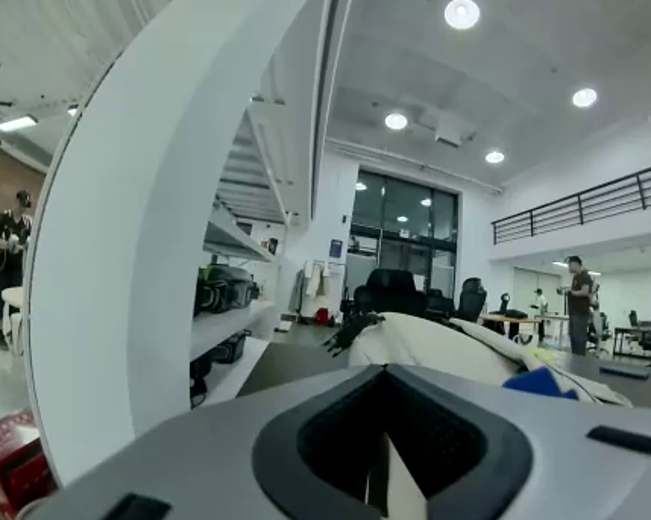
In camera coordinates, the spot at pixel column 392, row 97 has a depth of 15.9 ft.
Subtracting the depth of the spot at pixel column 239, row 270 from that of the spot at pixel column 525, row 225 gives 9.9 ft.
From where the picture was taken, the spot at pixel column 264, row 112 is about 6.6 ft away.
